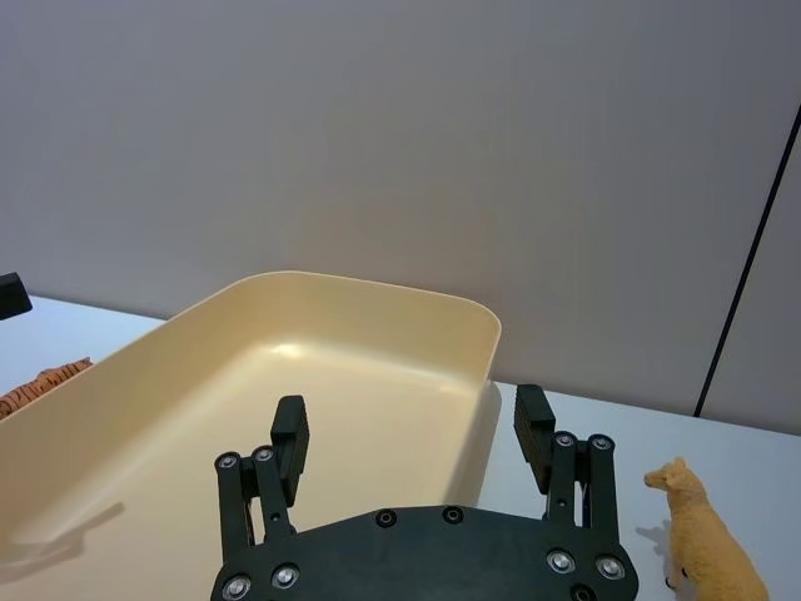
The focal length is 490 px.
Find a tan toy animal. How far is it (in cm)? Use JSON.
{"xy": [701, 551], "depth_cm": 24.2}
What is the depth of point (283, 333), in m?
0.48
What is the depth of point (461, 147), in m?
0.39
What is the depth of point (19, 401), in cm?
34.2
